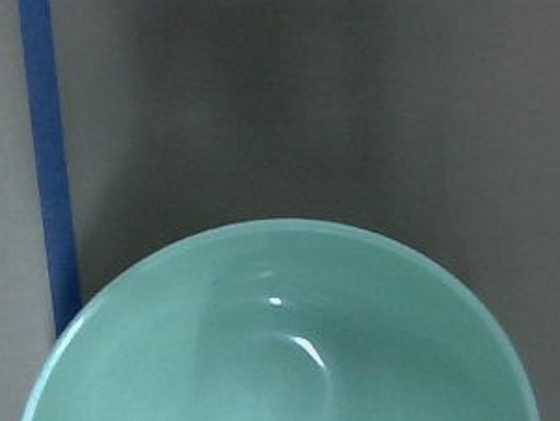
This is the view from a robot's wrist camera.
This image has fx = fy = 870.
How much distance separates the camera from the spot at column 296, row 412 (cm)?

Roughly 29.9 centimetres.

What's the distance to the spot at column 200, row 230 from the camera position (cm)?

Close to 30.2 centimetres.

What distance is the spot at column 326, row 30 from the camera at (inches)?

Somewhere near 11.6 inches.

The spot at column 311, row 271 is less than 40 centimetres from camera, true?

yes

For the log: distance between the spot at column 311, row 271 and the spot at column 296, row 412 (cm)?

Approximately 5.5 centimetres.

